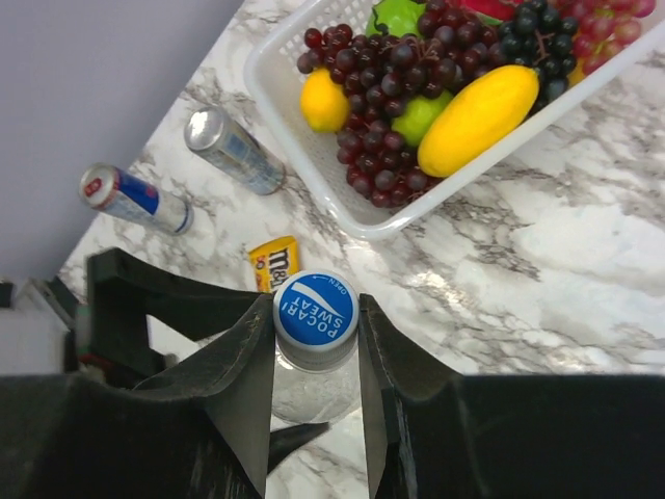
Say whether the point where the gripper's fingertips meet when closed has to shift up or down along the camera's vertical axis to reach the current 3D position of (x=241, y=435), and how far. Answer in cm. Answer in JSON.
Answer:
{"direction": "down", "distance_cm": 2.2}

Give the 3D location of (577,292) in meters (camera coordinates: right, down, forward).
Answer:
(0.230, 0.039, 0.384)

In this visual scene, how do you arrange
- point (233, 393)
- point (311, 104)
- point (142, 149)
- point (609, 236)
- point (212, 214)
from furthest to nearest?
point (142, 149) → point (212, 214) → point (311, 104) → point (609, 236) → point (233, 393)

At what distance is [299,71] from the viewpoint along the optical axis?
46.0 centimetres

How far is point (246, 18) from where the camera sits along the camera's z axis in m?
0.60

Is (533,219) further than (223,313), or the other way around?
(533,219)

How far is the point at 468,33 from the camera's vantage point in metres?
0.38

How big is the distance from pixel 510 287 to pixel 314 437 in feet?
0.86

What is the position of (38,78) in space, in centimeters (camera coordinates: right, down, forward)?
(-36.4, -21.3, 49.6)

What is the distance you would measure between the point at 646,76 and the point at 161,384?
1.688ft

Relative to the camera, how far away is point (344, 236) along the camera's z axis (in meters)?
0.47

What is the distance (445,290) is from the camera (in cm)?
42.5

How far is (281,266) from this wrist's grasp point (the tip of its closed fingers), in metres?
0.33

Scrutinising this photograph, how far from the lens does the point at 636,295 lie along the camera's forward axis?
36.8cm

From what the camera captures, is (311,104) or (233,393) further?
(311,104)

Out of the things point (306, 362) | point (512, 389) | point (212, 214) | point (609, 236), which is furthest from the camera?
point (212, 214)

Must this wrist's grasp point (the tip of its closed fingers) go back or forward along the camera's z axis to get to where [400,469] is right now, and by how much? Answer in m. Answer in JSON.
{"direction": "back", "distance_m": 0.082}

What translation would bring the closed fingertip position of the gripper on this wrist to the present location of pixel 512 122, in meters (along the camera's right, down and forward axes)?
(0.152, -0.126, 0.184)

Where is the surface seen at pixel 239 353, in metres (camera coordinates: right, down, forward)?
(-0.022, 0.023, 0.093)

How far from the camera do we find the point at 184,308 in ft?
0.82

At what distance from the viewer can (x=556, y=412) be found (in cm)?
3.2

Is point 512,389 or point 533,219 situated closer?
point 512,389

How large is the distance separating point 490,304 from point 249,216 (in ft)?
1.00

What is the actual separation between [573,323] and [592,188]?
0.13m

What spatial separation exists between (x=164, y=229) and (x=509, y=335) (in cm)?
42.8

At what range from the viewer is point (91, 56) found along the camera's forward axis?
526 mm

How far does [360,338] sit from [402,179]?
299mm
